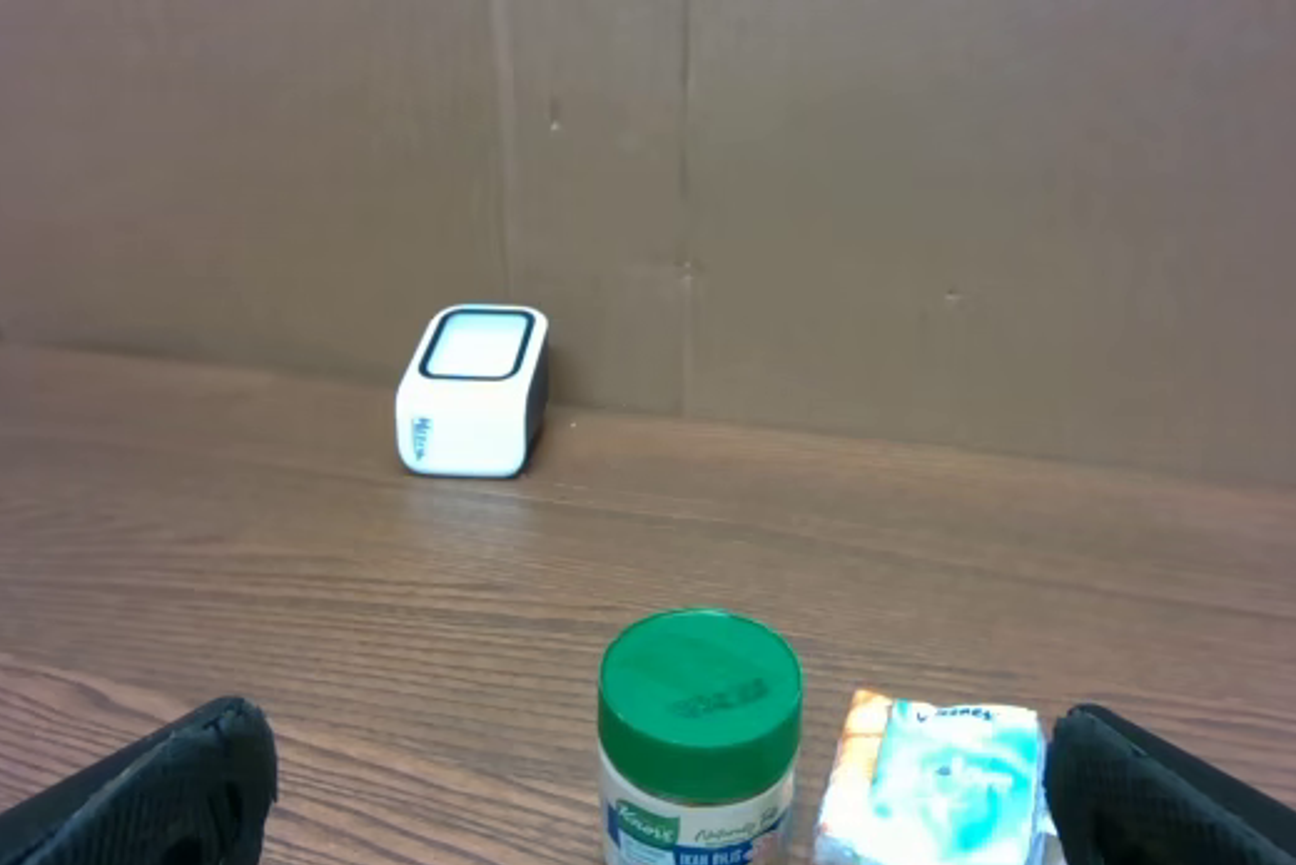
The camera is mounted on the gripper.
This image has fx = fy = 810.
With depth measured from the camera, does `depth(the green lid at (x=704, y=686)) > depth(the white barcode scanner at (x=469, y=395))` hold? no
If I tell a helper to swap the white barcode scanner at (x=469, y=395) with the green lid at (x=704, y=686), in which direction would they carry the green lid at (x=704, y=686) across the image, left or right? left
Imagine looking back at the camera from the far side of the scene. Would the white barcode scanner at (x=469, y=395) be on your right or left compared to the green lid at (x=704, y=686)? right
